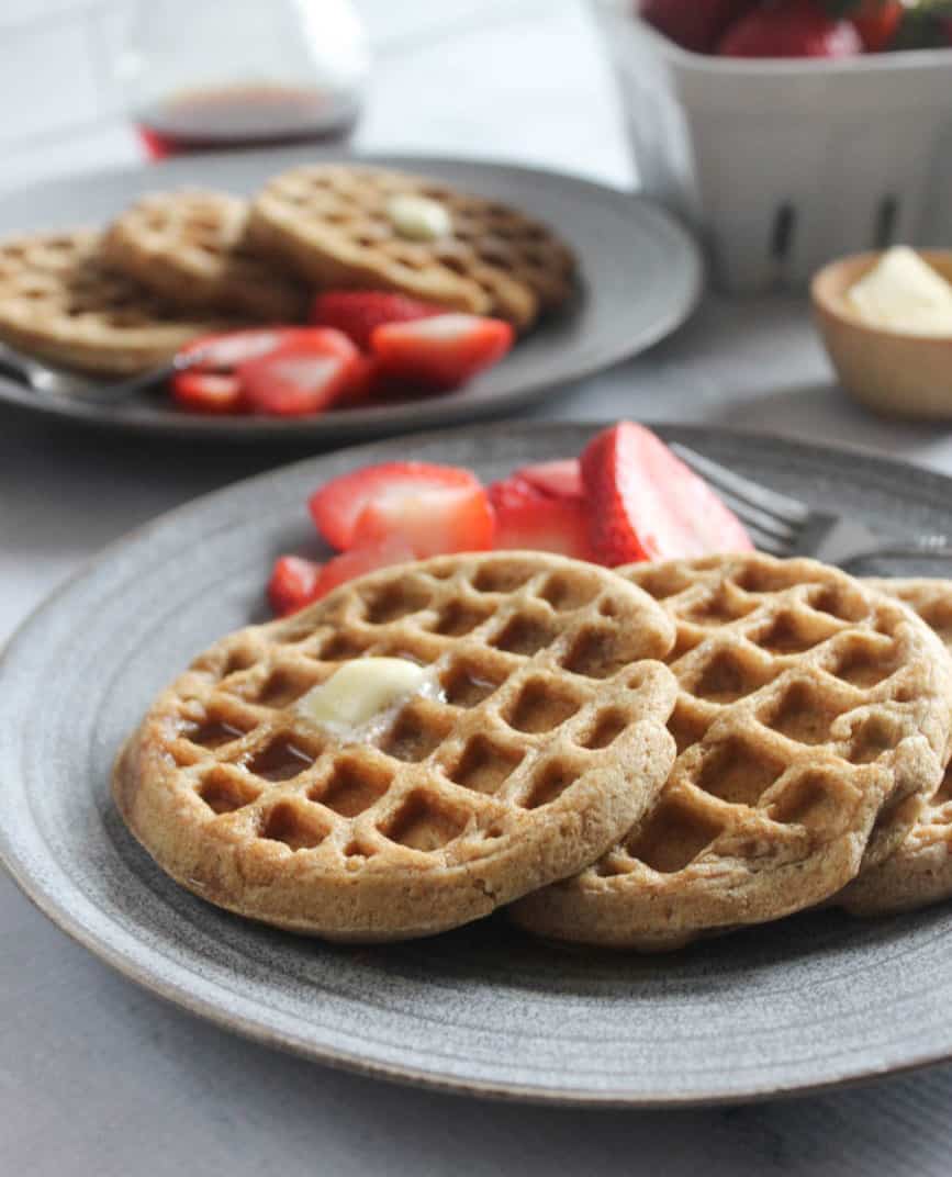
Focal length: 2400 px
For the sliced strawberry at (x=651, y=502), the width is 2.6 centimetres.
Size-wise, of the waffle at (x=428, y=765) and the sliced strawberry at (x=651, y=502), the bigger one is the waffle.
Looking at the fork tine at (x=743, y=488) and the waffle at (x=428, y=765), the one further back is the fork tine.
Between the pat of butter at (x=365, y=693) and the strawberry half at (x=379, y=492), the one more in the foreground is the pat of butter.
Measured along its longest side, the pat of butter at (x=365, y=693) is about 2.5 centimetres.
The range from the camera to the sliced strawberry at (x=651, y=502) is 49.6 centimetres.
